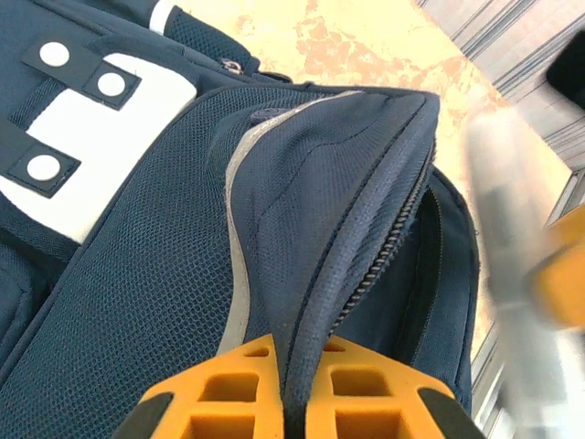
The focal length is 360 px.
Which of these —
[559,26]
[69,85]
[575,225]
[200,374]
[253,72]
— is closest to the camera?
[200,374]

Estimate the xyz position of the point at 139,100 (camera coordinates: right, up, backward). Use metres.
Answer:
(-0.086, 0.067, -0.204)

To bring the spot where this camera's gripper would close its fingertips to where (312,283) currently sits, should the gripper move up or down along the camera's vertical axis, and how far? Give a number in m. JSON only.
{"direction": "up", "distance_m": 0.022}

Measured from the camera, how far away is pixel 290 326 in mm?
64

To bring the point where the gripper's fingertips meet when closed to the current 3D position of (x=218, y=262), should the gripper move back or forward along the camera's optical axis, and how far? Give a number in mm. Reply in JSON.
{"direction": "forward", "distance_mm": 52}

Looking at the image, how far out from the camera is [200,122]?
7.19 inches

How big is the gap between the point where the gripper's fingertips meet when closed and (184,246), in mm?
77

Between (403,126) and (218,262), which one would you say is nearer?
(403,126)

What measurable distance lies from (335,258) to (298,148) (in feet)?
0.144

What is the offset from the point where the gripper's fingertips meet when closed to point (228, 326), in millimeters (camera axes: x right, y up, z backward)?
(-23, -6, -39)

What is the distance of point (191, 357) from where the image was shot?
0.134 m

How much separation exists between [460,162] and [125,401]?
0.412 meters

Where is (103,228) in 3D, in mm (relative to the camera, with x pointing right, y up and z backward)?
(-88, -5, -168)

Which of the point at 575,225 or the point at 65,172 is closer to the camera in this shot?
the point at 575,225

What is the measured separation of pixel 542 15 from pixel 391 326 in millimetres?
523

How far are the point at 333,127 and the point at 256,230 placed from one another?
0.113 ft

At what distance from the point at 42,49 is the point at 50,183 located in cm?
8.3

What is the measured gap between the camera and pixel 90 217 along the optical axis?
7.04 inches

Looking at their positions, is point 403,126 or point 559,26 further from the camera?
point 559,26

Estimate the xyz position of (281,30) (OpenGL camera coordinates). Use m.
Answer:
(-0.008, 0.204, -0.388)

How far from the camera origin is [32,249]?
0.175 meters

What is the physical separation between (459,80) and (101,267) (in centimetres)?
48.3

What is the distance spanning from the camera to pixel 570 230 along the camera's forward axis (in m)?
0.138

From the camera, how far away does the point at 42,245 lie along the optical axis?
0.566 feet

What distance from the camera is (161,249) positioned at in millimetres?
154

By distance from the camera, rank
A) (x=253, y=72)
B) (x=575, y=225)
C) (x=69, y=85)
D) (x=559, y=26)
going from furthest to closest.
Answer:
(x=559, y=26) > (x=253, y=72) > (x=69, y=85) > (x=575, y=225)

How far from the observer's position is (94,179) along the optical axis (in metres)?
0.185
